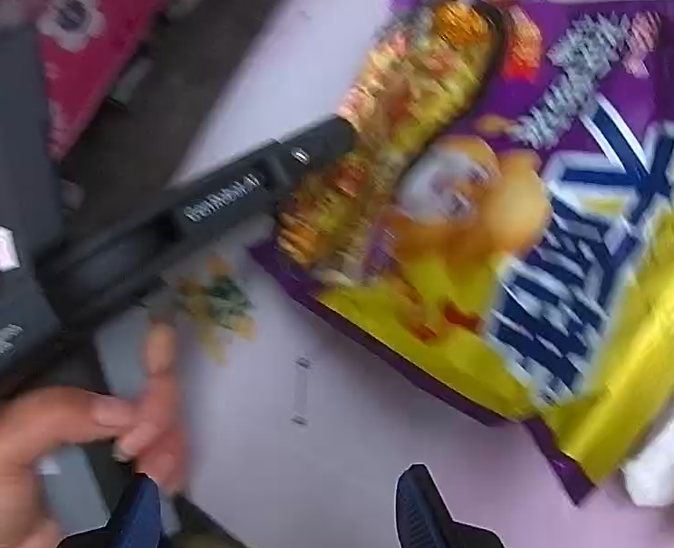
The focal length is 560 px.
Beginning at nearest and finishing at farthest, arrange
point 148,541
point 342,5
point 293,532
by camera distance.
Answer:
point 148,541 < point 293,532 < point 342,5

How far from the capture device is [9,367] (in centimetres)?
14.1

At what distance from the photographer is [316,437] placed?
8.23 inches

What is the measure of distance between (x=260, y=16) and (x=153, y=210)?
1.797 metres

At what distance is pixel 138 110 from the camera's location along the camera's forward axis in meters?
1.956

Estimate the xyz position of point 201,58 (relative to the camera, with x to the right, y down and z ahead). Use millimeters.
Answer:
(-455, -773, 1830)

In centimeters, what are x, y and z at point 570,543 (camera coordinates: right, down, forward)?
(7.1, 7.5, 14.0)

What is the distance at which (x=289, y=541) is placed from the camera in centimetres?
19.2

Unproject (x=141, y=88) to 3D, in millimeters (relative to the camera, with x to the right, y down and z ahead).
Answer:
(-753, -761, 2049)

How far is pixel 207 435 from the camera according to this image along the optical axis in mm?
241

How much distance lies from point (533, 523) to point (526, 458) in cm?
2.1

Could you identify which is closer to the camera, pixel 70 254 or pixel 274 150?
pixel 70 254

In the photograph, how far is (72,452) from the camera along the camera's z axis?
168 millimetres

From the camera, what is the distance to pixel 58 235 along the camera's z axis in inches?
6.15

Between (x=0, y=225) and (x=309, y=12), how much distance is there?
0.308 metres

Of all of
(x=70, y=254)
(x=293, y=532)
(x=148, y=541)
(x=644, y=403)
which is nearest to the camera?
(x=148, y=541)

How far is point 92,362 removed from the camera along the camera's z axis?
6.55 inches

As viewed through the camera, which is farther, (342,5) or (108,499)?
(342,5)

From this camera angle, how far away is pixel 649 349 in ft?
0.394

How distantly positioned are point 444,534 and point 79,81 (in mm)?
2134

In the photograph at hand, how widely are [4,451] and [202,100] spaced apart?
165.8 cm

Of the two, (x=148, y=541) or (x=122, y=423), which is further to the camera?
(x=122, y=423)

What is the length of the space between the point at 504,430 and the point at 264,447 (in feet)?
0.329
